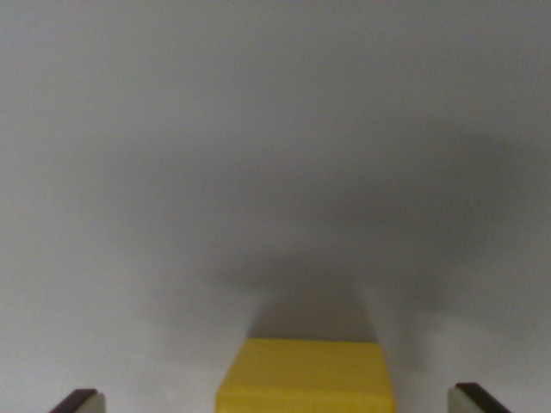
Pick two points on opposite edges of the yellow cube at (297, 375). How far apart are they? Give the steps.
Actual span ≈ 4.3 cm
Endpoints: (226, 375), (387, 375)
Span in the image = 387 − 226 = 161 px
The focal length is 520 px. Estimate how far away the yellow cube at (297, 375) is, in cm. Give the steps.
Depth = focal length × actual span / span in the image = 520 × 4.3 / 161 = 13.9 cm
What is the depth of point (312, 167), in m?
0.17
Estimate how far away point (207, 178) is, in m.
0.17
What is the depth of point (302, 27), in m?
0.16
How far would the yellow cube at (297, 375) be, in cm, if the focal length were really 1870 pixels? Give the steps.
Depth = focal length × actual span / span in the image = 1870 × 4.3 / 161 = 49.9 cm
